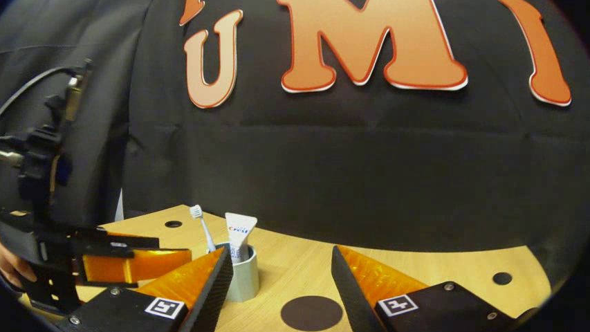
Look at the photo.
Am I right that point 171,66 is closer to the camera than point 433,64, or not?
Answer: no
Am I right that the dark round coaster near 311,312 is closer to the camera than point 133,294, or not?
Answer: no
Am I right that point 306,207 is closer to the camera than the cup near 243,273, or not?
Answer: no
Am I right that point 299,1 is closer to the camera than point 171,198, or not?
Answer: yes
